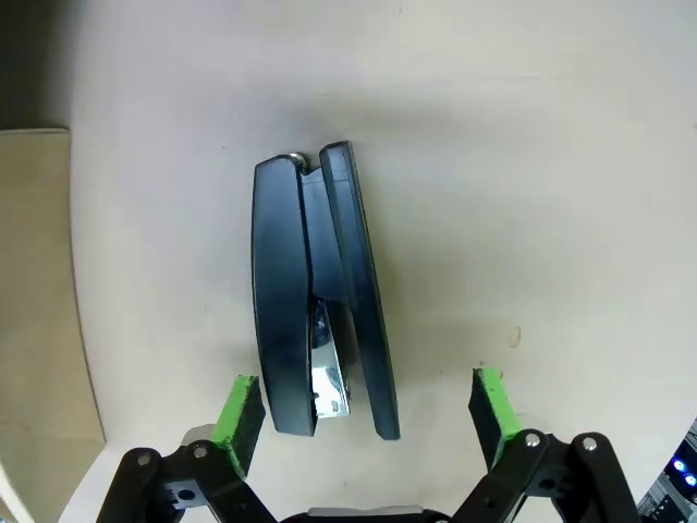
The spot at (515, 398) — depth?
18.8 centimeters
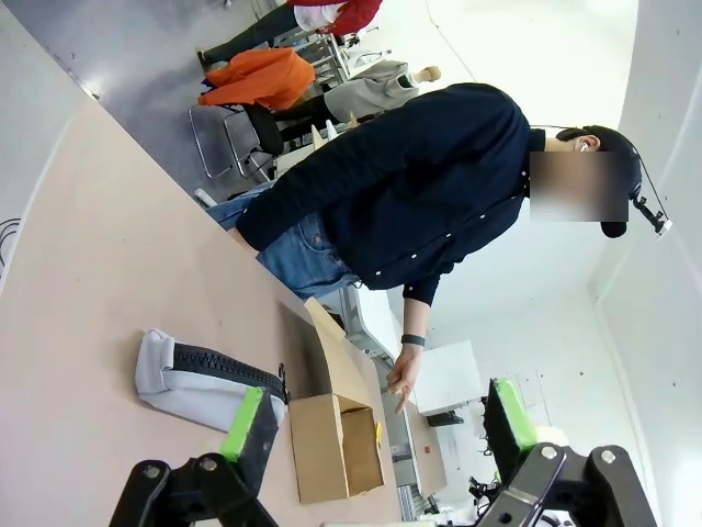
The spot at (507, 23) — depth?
208.3 centimeters
